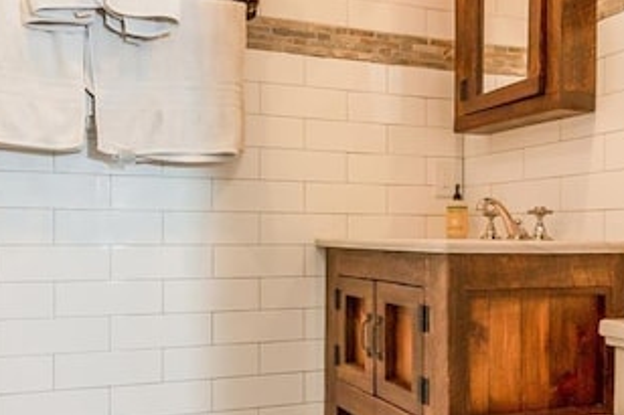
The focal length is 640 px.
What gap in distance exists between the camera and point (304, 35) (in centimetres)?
212

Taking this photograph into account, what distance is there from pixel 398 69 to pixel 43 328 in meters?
1.42

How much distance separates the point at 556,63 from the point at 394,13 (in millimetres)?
637

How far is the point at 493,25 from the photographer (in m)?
2.07

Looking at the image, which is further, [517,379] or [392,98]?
[392,98]

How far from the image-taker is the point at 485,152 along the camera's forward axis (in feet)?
7.42

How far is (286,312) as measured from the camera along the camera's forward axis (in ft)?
6.73

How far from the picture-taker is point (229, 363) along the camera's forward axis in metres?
1.97

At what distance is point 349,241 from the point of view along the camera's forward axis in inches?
74.2

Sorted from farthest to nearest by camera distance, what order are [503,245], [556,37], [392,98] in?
[392,98], [556,37], [503,245]

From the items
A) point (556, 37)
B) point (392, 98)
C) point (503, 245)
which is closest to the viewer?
point (503, 245)

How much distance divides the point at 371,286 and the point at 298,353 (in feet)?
1.38

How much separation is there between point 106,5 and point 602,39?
4.40 ft

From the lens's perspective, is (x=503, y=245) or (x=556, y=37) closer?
(x=503, y=245)

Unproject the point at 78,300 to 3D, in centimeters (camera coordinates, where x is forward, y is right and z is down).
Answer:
(179, -68, 27)

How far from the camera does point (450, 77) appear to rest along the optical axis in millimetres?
2328

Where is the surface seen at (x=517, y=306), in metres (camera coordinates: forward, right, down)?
(1.60, 0.50, 0.25)

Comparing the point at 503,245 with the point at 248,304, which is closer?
the point at 503,245

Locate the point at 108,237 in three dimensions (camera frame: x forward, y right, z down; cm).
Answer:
(184, -60, 9)

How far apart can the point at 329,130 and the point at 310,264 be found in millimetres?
445

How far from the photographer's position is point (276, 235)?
6.71 feet

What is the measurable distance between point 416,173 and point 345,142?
287 mm

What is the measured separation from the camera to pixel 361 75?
2.19 metres
